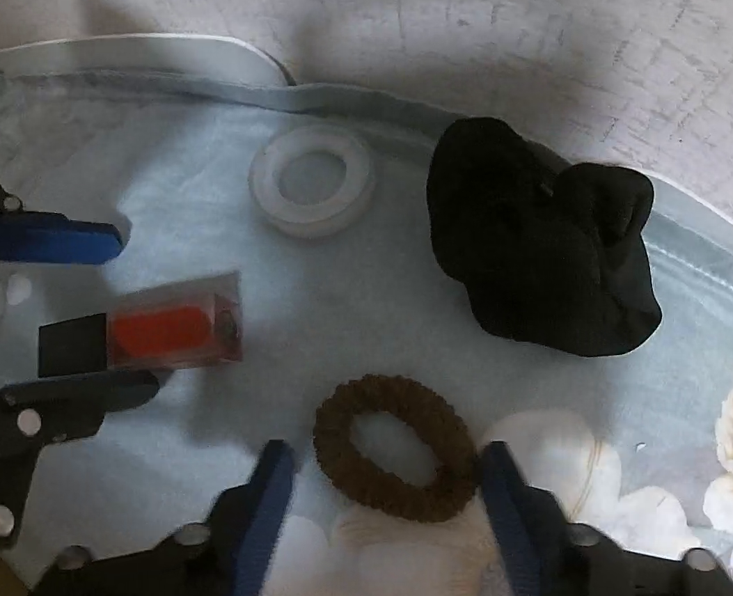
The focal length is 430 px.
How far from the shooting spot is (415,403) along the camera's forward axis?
0.127 metres

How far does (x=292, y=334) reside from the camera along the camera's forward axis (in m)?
0.143

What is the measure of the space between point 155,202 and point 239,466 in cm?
11.3

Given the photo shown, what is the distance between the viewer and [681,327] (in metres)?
0.132

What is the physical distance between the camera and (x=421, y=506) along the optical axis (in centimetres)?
11.8

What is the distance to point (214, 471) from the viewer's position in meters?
0.131

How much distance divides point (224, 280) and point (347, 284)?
45 mm

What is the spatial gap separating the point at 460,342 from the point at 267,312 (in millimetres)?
66

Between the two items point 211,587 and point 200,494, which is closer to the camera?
point 211,587

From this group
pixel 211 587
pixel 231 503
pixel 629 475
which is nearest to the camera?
pixel 211 587

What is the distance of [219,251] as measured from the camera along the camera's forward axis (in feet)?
0.505

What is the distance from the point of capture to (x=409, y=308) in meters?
0.144

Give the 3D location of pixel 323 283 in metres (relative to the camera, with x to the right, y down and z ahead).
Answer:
(-0.015, -0.005, 0.148)

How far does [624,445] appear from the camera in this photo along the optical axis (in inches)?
4.83

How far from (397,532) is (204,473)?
0.068m

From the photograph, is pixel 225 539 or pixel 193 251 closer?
pixel 225 539

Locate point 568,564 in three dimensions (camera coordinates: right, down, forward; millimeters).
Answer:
(37, 48, 61)
